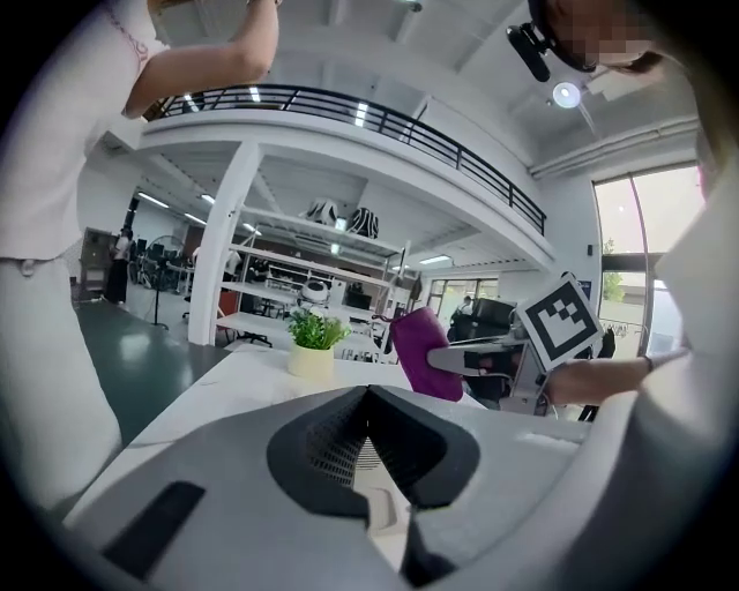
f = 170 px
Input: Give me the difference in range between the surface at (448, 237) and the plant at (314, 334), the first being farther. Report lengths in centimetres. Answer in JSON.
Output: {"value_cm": 282}
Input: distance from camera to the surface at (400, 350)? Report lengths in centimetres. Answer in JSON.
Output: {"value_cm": 24}
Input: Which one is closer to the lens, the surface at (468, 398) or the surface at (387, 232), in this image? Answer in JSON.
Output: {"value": "surface at (468, 398)"}
